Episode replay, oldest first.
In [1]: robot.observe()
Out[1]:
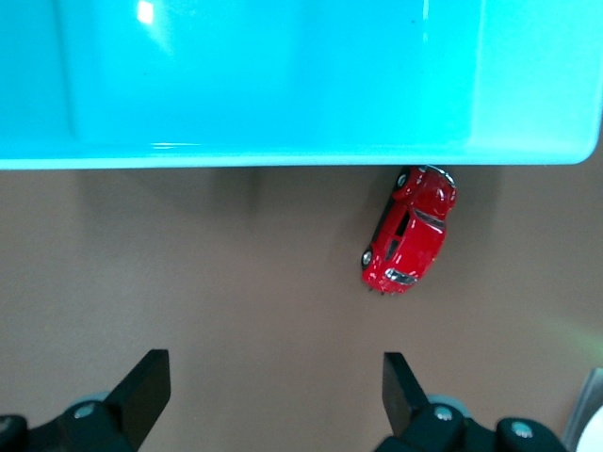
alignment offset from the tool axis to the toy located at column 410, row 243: 86 millimetres right / 38 millimetres up
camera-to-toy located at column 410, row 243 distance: 256 millimetres
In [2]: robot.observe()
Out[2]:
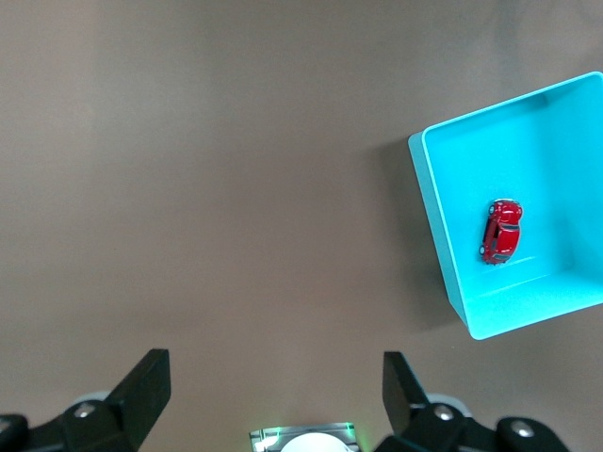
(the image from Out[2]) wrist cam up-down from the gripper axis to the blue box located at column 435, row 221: 25 millimetres up
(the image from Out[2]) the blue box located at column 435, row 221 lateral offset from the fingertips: 206 millimetres right
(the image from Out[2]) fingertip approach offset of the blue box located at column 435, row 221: 370 millimetres
